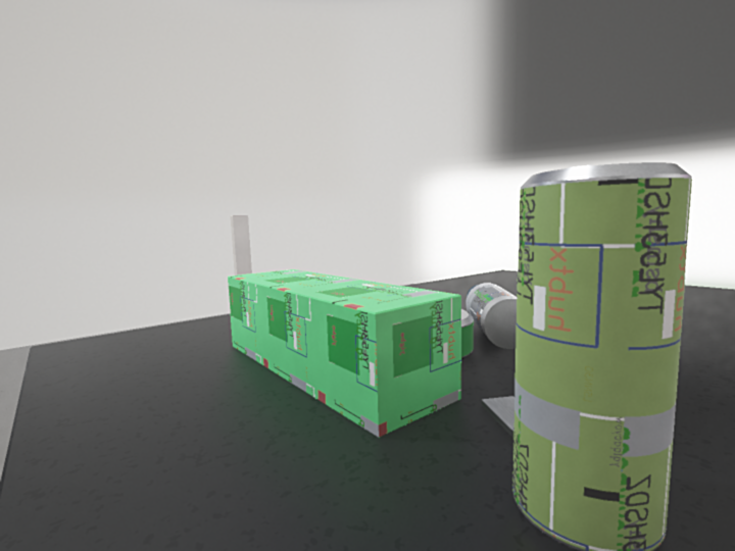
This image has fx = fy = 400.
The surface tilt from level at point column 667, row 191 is 90 degrees.
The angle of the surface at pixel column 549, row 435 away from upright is 0 degrees.
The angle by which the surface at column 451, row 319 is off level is 90 degrees.
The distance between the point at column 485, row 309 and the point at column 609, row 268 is 25.1 cm.
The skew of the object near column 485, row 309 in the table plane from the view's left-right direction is 86 degrees.
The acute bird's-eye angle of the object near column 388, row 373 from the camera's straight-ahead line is 38 degrees.
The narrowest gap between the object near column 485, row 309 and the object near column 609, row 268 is 18.0 cm.
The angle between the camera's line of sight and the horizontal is 8 degrees.
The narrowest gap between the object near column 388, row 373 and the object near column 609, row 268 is 7.0 cm.
